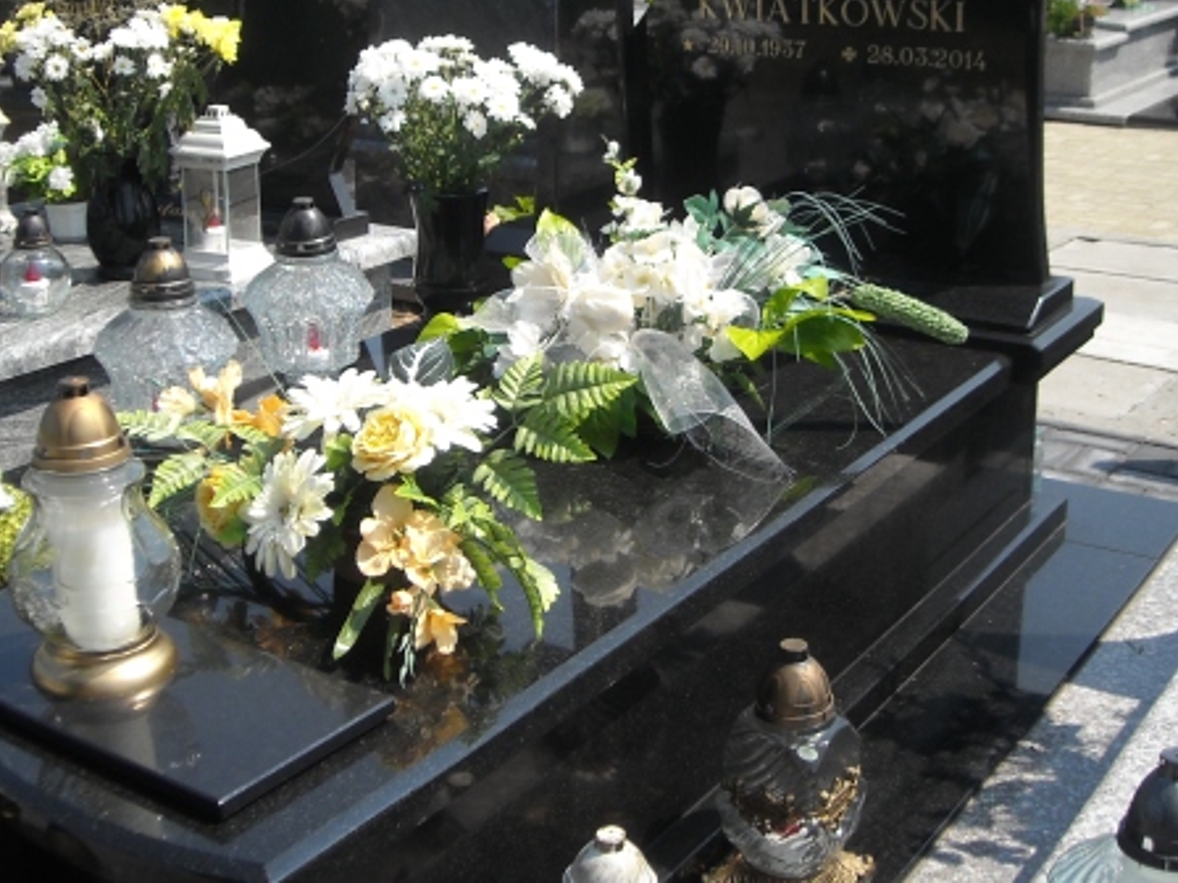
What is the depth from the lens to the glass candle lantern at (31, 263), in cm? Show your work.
Edge pixels: (33, 208), (33, 317)
Physical span across the line of sight ≈ 19.8 cm
Span in the image = 317 - 208 = 109 px
Focal length ≈ 1700 px
Depth = focal length · physical span / span in the image = 1700 · 19.8 / 109 = 308.8 cm
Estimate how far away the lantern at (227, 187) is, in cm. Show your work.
Edge pixels: (220, 104), (223, 286)
Physical span across the line of sight ≈ 35.9 cm
Span in the image = √((223 - 220)² + (286 - 104)²) = 182 px
Depth = focal length · physical span / span in the image = 1700 · 35.9 / 182 = 335.3 cm
